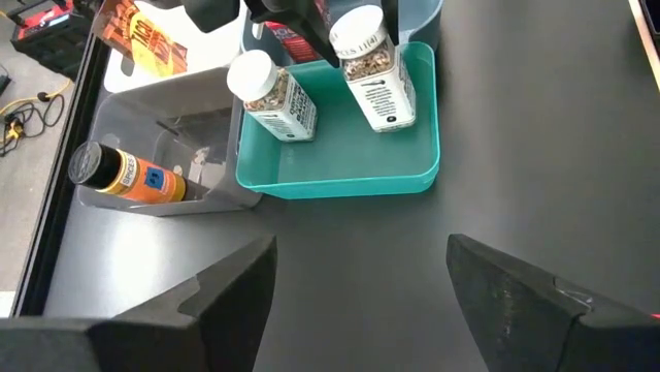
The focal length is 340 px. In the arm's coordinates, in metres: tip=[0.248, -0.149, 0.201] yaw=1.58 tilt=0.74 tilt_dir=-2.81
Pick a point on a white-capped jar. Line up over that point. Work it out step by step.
White-capped jar: pixel (278, 103)
Going straight down, the gripper lands at: (412, 286)
Offset right in the image ~ -0.101 m
Offset up in the image ~ 0.157 m
Image right, in the arm's axes = (cos(yaw), sin(yaw)) = (cos(1.58), sin(1.58)) = (-0.009, 1.000)
Image up, in the arm's axes = (-sin(yaw), cos(yaw)) = (-1.000, -0.009)
Move = offset right * image right + offset up * image up = -0.101 * (-0.009, 1.000) + 0.157 * (-1.000, -0.009) = (-0.156, -0.102) m
Goal = tip + move = (0.248, -0.149) + (-0.156, -0.102) = (0.092, -0.251) m
Length of the move = sqrt((-0.156)**2 + (-0.102)**2) = 0.186 m
Lined up to begin with (within 0.02 m)? 0.186 >= 0.02, so no
